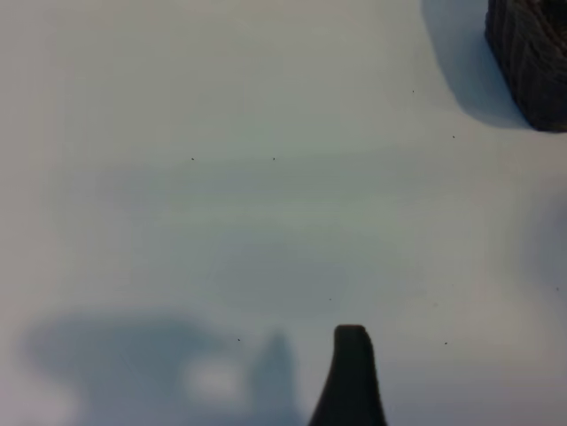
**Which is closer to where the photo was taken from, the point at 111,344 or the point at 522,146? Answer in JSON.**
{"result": "point at 111,344"}

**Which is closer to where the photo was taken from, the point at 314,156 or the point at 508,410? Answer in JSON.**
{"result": "point at 508,410"}

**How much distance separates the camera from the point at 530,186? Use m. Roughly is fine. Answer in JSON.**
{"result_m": 0.32}

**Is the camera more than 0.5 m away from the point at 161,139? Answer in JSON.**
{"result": false}

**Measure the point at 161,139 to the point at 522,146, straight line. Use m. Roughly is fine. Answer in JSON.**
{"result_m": 0.26}

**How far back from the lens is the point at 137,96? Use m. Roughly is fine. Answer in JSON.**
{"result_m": 0.34}

